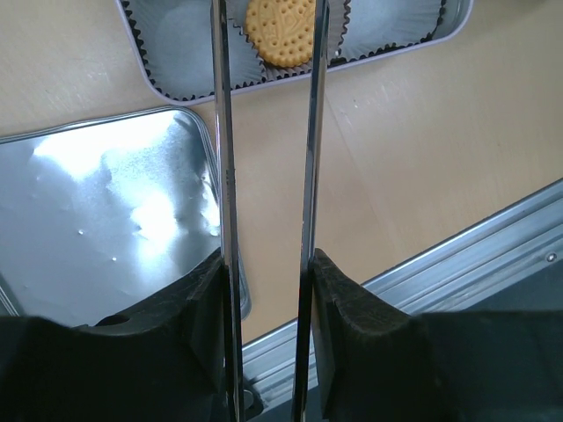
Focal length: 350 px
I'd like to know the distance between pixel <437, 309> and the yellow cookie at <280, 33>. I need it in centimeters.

30.1

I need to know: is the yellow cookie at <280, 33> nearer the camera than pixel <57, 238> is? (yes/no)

yes

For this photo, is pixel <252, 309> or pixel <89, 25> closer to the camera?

pixel <89, 25>

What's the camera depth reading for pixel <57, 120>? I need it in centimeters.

22.2

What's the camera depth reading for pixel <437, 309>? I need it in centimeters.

35.4

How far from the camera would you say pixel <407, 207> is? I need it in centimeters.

30.8

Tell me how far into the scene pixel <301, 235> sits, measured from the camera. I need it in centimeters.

29.3

